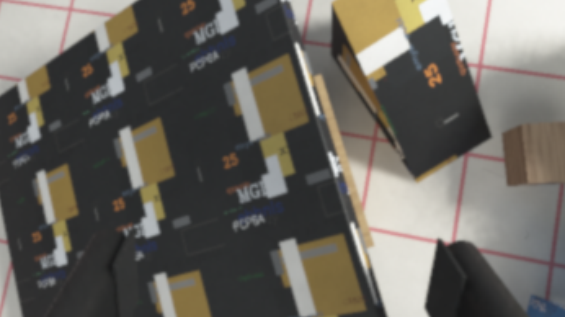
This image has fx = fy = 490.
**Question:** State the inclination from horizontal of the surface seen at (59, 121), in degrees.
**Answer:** ~25 degrees

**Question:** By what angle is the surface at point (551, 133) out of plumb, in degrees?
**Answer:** ~90 degrees

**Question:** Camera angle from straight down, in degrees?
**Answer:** ~8 degrees

